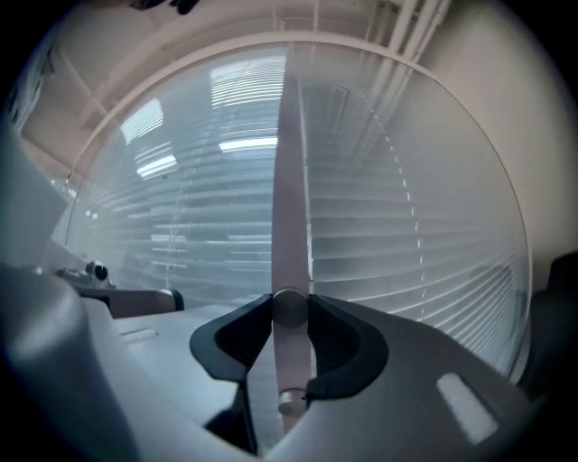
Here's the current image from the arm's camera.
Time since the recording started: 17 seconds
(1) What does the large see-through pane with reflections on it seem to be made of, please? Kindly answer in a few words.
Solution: Glass
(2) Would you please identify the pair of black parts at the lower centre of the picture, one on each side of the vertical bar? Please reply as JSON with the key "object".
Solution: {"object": "gripper fingers"}
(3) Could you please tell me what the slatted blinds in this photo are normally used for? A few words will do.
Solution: Blocking light and giving privacy
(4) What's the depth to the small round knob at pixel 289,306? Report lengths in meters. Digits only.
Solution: 0.098
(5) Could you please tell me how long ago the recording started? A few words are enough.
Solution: 17 seconds
